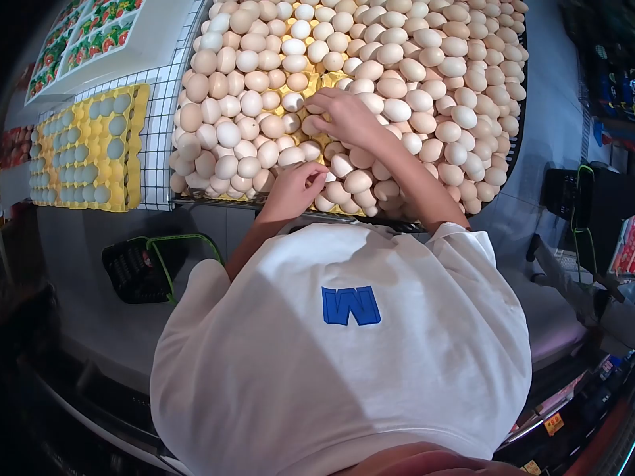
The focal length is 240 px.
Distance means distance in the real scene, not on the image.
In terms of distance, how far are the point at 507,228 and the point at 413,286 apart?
1.933 m

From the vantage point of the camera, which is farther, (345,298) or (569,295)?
(569,295)

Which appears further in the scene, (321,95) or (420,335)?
(321,95)

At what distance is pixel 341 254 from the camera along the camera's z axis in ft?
1.031

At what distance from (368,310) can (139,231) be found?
1.714 m

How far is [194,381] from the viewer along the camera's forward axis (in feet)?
0.477

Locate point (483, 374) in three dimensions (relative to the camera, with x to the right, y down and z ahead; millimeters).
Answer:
(138, 119, 147)

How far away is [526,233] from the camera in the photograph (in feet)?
4.986

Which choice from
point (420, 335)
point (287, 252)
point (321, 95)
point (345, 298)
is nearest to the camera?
point (420, 335)

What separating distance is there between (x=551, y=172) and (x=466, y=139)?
180.3 cm

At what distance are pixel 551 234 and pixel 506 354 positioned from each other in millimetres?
2356

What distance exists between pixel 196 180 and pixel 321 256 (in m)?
0.316

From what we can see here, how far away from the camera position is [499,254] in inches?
66.01

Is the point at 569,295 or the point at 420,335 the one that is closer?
the point at 420,335

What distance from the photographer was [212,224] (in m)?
1.412

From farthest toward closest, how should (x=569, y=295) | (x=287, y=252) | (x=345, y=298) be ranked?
(x=569, y=295)
(x=287, y=252)
(x=345, y=298)

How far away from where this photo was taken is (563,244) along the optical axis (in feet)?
5.042

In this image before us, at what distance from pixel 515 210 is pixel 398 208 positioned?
5.655 ft

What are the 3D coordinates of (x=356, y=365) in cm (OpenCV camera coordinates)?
(2.8, 9.9, 16.9)

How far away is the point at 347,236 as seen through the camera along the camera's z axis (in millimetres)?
335

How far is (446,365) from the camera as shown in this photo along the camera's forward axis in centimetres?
16.4

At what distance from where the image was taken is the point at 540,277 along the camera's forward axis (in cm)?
157.1

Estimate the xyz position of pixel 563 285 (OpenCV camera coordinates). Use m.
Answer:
(1.994, 0.389, 1.190)
